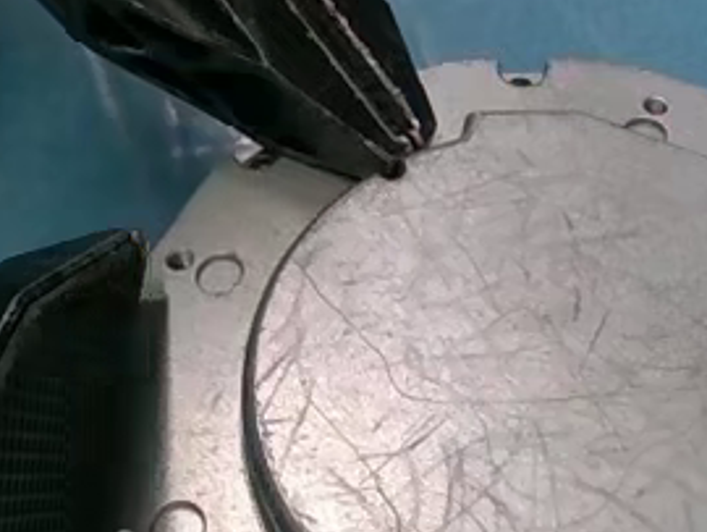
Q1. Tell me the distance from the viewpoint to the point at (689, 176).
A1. I'd say 99 mm.

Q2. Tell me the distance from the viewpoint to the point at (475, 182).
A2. I'd say 99 mm.

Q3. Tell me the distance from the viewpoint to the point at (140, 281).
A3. I'd say 98 mm.

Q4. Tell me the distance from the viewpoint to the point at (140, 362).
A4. I'd say 96 mm.

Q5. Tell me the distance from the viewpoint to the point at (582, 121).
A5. I'd say 103 mm.

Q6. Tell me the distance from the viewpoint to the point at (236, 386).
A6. I'd say 94 mm.

